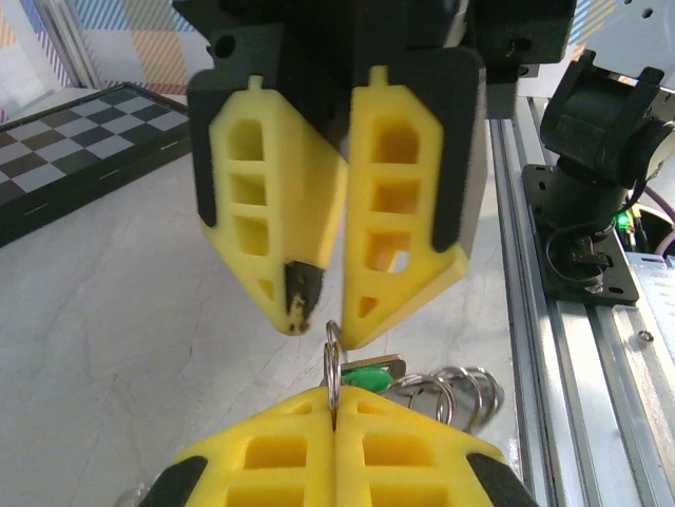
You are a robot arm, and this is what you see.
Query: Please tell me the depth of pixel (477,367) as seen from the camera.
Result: 11.6 inches
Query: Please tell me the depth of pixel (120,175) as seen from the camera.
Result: 18.4 inches
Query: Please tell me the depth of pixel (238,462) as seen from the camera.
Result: 2.6 inches
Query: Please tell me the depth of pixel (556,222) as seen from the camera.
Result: 14.9 inches
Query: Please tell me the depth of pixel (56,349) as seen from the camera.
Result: 12.5 inches
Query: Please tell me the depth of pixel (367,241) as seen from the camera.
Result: 3.7 inches
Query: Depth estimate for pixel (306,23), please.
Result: 3.9 inches
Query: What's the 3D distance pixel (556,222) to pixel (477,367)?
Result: 6.7 inches
